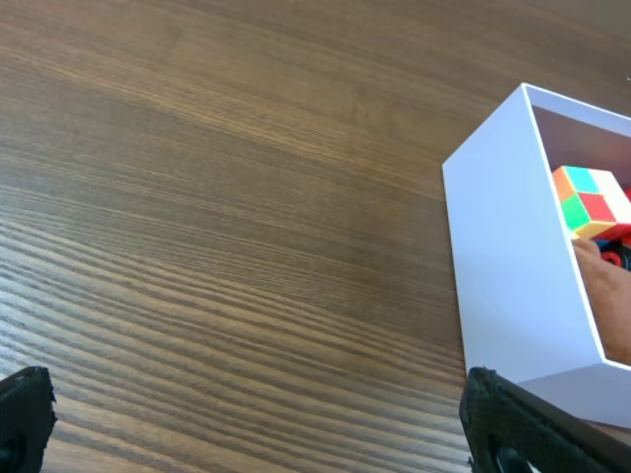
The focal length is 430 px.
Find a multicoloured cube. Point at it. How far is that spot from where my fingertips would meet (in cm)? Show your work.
Where the fingertips would meet: at (255, 388), depth ≈ 9.5 cm
Multicoloured cube: at (598, 212), depth ≈ 30.2 cm
Forward = object depth - fingertip depth = 30.2 - 9.5 = 20.7 cm
Right of the fingertips ≈ 24.3 cm
Down from the fingertips ≈ -5.2 cm
Straight-line distance = √(forward² + right² + down²) = √(20.7² + 24.3² + (-5.2)²) = 32.3 cm
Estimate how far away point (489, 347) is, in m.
0.263
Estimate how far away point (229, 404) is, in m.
0.230
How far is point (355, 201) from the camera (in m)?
0.320
